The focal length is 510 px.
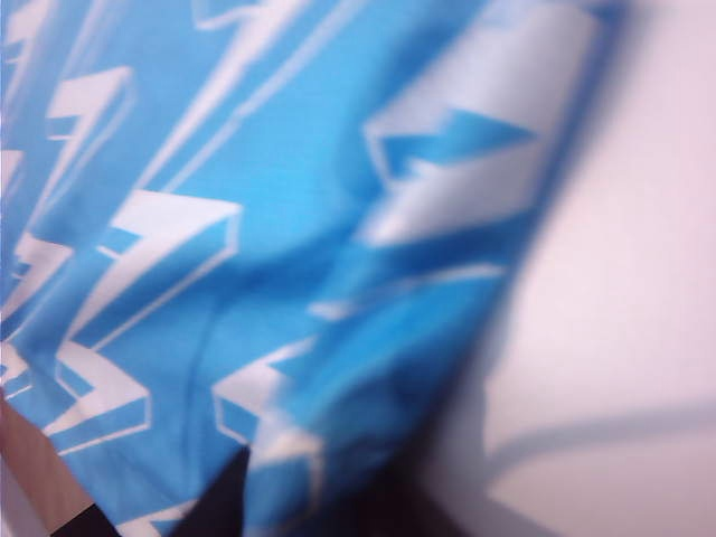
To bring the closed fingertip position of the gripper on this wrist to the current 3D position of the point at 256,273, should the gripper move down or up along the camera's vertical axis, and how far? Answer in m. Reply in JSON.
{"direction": "up", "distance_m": 0.036}

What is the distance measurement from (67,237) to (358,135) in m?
0.131

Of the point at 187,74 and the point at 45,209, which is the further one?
the point at 45,209

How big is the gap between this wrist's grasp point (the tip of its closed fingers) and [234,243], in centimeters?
4.9

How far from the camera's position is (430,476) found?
0.089 meters

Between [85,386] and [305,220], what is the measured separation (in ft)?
0.394

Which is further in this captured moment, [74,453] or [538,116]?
[74,453]

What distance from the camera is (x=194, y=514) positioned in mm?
79

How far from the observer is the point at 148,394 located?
0.145 meters

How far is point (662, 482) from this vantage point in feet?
0.209

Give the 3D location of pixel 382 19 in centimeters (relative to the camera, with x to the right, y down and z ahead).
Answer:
(0.3, -4.1, 8.5)

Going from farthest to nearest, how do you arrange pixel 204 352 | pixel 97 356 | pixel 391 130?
pixel 97 356 → pixel 204 352 → pixel 391 130

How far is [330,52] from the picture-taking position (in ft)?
0.305

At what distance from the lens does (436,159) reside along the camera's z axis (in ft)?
0.258

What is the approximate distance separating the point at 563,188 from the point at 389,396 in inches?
1.72

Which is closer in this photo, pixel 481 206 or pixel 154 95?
pixel 481 206

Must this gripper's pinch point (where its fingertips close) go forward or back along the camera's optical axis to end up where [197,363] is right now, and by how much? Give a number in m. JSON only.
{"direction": "forward", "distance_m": 0.031}

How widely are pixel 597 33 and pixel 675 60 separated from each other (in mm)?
11

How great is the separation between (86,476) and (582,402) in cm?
16.5

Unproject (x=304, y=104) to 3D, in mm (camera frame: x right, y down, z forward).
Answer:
(-11, -31, 98)

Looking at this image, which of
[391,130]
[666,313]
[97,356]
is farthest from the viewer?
[97,356]

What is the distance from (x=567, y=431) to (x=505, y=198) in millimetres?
34

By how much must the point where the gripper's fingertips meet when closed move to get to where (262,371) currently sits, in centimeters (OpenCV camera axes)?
(-1.3, -1.4, 1.5)

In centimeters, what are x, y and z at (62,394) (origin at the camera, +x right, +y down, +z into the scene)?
(-10.9, 4.6, 18.4)

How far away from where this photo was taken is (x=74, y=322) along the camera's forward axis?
0.170 m

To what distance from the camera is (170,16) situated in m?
0.127

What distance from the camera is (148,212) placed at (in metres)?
0.138
